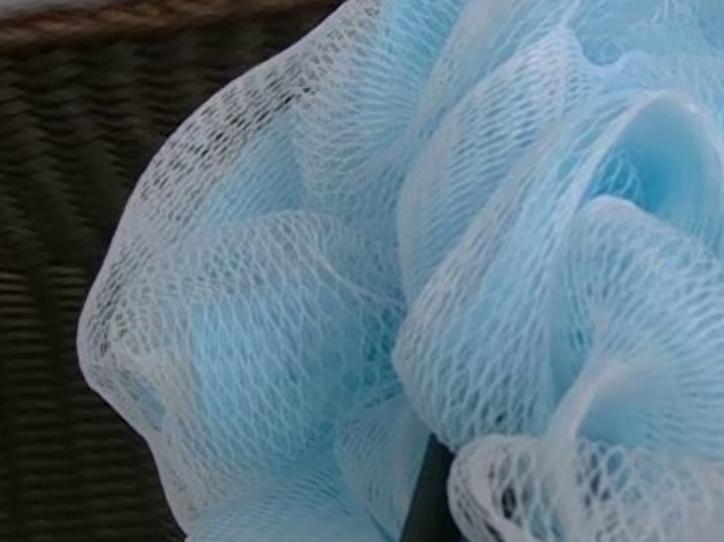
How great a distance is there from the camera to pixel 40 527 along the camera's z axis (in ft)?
1.19

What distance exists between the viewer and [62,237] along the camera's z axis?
1.339 feet

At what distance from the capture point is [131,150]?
1.262 feet

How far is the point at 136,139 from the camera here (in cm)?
38.1

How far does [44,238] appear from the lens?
40.7cm
